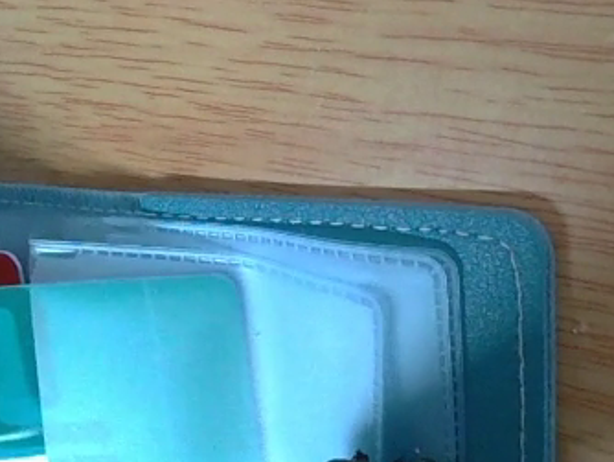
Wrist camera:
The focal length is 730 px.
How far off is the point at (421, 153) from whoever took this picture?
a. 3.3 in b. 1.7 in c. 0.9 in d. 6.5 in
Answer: a
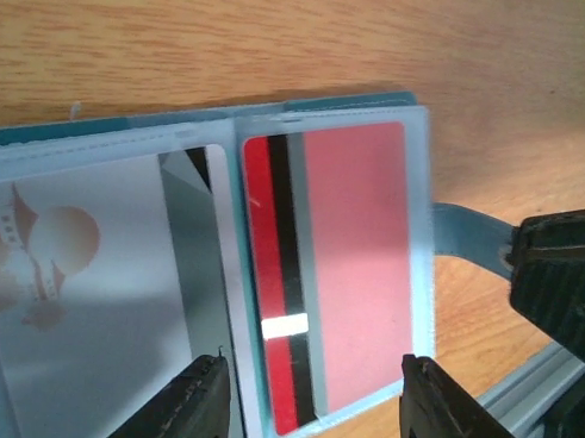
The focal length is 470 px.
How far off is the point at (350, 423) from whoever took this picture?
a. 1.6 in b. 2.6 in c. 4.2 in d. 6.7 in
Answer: d
